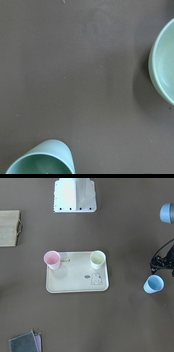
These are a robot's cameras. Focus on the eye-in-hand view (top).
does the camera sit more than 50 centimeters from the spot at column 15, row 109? no
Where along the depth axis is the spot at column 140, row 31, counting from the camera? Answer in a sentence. In camera coordinates, the spot at column 140, row 31 has a depth of 26.3 centimeters.
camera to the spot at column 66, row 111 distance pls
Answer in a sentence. The depth of the spot at column 66, row 111 is 25.7 centimeters.
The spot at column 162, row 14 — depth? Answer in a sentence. The spot at column 162, row 14 appears at a camera distance of 26.5 centimeters.
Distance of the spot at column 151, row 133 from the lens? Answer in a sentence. The image puts the spot at column 151, row 133 at a depth of 26.1 centimeters.
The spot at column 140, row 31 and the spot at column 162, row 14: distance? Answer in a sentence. The straight-line distance between the spot at column 140, row 31 and the spot at column 162, row 14 is 4.4 centimeters.
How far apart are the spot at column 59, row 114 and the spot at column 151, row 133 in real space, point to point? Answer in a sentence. The straight-line distance between the spot at column 59, row 114 and the spot at column 151, row 133 is 14.4 centimeters.
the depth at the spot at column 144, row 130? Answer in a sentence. From where the picture was taken, the spot at column 144, row 130 is about 26.1 centimeters away.
